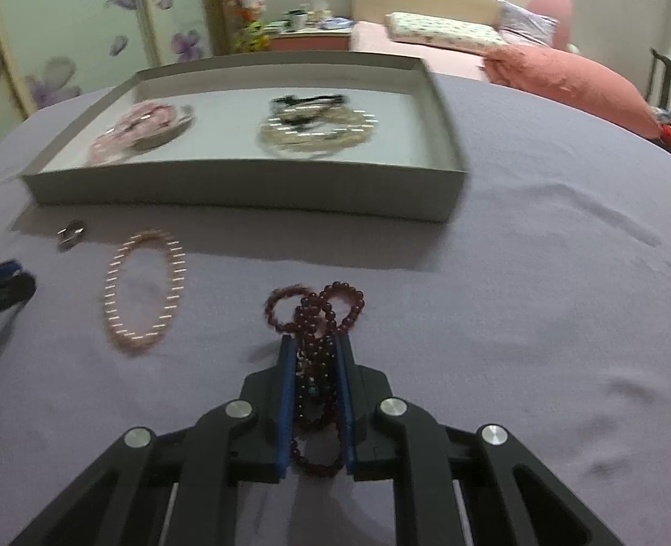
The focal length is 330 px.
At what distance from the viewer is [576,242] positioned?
166 millimetres

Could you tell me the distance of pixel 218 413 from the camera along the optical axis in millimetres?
69

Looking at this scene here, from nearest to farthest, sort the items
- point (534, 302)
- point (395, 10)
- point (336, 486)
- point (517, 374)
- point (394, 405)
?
point (394, 405) < point (336, 486) < point (517, 374) < point (534, 302) < point (395, 10)

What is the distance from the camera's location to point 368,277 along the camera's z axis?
0.495 feet

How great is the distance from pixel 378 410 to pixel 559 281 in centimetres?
13.6

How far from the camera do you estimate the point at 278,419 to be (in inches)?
2.81

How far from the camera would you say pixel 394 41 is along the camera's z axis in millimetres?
1359

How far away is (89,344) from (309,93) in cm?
26.7

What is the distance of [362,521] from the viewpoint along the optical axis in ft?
0.293

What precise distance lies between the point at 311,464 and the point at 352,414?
4.4 cm

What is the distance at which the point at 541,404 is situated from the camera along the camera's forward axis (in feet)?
0.364

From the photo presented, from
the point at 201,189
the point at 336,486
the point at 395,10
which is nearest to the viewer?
the point at 336,486

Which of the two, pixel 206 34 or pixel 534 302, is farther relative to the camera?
pixel 206 34

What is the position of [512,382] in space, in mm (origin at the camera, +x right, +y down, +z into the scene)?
(74, 45, 119)

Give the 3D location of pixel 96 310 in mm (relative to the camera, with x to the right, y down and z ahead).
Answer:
(-121, 20, 136)

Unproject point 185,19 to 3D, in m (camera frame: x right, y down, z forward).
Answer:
(-0.784, -1.366, 1.257)

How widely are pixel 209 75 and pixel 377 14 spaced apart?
189.1 centimetres

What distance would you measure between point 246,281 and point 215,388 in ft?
0.169

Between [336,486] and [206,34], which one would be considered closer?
[336,486]

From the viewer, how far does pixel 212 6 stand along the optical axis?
1.457 metres

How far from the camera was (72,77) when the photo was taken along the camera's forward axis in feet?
2.355

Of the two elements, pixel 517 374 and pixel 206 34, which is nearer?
pixel 517 374

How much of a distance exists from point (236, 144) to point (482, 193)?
0.564 feet
